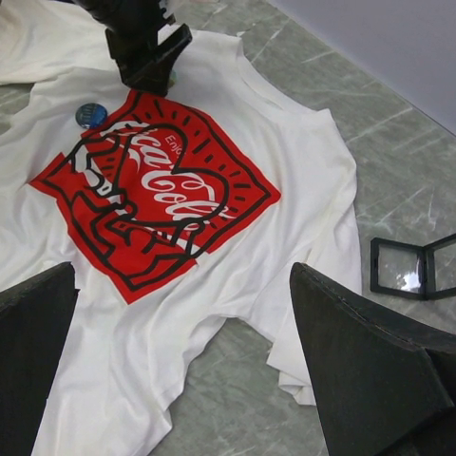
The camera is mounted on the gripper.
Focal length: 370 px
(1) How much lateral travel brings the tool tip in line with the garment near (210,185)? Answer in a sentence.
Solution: The side-to-side move that centers the gripper on the garment near (210,185) is 0.9 inches right.
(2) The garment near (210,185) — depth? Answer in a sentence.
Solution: From where the picture was taken, the garment near (210,185) is about 19.3 inches away.
